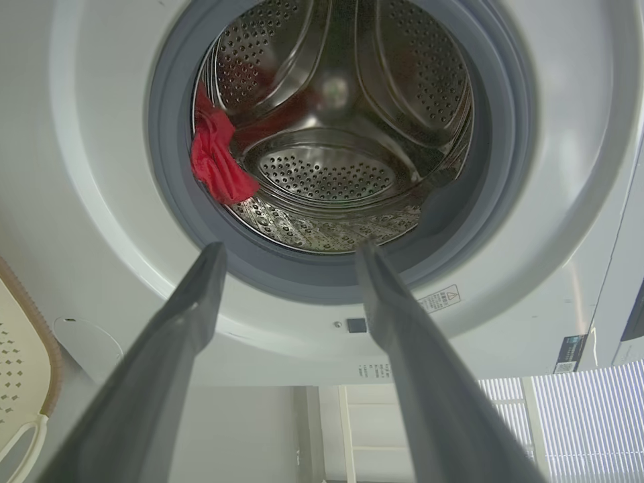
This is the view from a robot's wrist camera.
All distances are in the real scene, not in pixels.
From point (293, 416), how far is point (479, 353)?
Approximately 147.3 cm.
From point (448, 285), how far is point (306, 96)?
Approximately 44.4 cm.
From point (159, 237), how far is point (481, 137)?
Approximately 34.4 cm.
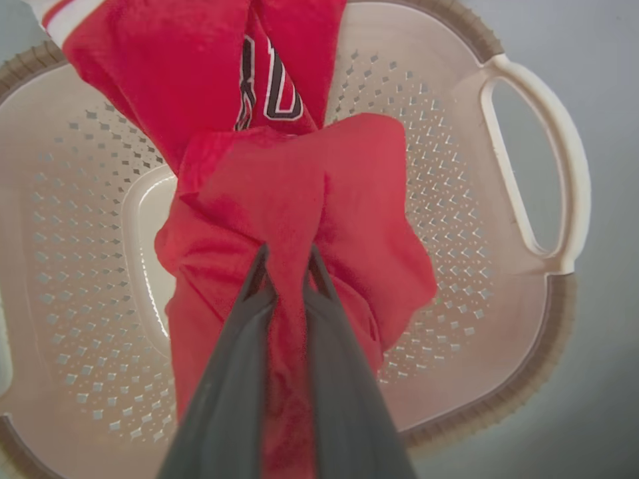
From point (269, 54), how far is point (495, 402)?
Approximately 21.2 cm.
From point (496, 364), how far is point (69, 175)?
Approximately 29.5 cm.
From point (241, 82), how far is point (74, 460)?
Approximately 22.0 cm.
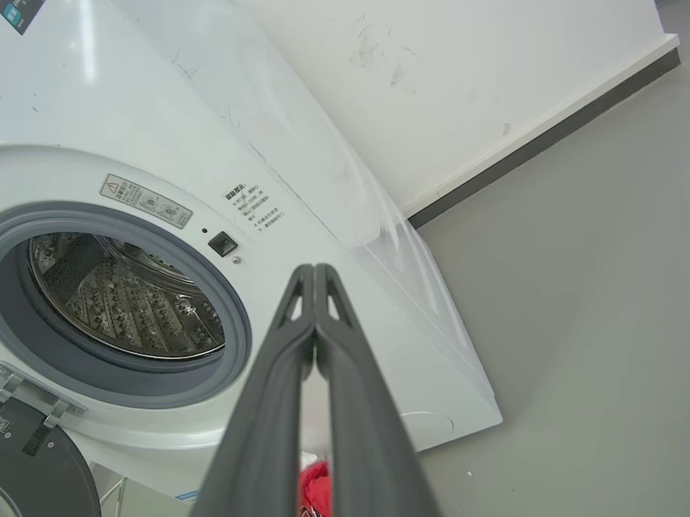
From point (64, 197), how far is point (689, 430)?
Approximately 72.1 cm.
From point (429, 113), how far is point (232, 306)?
Approximately 68.9 cm.
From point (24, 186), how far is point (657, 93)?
Approximately 114.1 cm.
